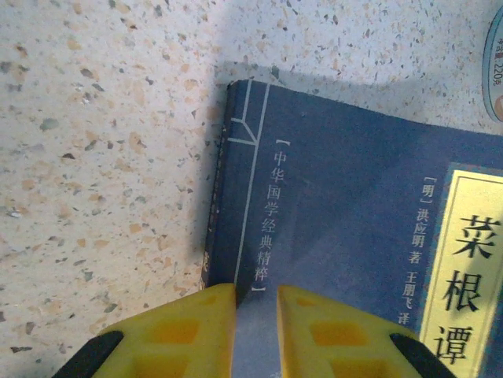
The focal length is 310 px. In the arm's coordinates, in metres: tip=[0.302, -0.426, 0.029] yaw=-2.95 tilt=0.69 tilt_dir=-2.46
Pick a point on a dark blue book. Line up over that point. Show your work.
Dark blue book: at (371, 210)
Where the gripper would land: (251, 298)
Error right in the picture ≈ 0.043 m
Error up in the picture ≈ 0.023 m
Picture right, in the arm's axes = (cos(yaw), sin(yaw)) = (cos(-2.95), sin(-2.95)) = (-0.982, -0.190)
Picture up, in the arm's axes = (-sin(yaw), cos(yaw)) = (0.190, -0.982)
Move = error right × picture right + error up × picture up = 0.043 × (-0.982, -0.190) + 0.023 × (0.190, -0.982) = (-0.038, -0.031) m
Target = tip + move = (0.302, -0.426) + (-0.038, -0.031) = (0.264, -0.457) m
Distance to move = √((-0.038)² + (-0.031)²) = 0.049 m
Already lined up (within 0.02 m)? 0.049 ≥ 0.02, so no
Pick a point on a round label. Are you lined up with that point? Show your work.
Round label: at (490, 54)
Where the gripper would land: (251, 298)
Error right in the picture ≈ 0.172 m
Error up in the picture ≈ 0.096 m
Picture right, in the arm's axes = (cos(yaw), sin(yaw)) = (cos(-2.95), sin(-2.95)) = (-0.982, -0.190)
Picture up, in the arm's axes = (-sin(yaw), cos(yaw)) = (0.190, -0.982)
Move = error right × picture right + error up × picture up = 0.172 × (-0.982, -0.190) + 0.096 × (0.190, -0.982) = (-0.151, -0.127) m
Target = tip + move = (0.302, -0.426) + (-0.151, -0.127) = (0.151, -0.553) m
Distance to move = √((-0.151)² + (-0.127)²) = 0.197 m
Lined up (within 0.02 m)? 0.197 ≥ 0.02, so no
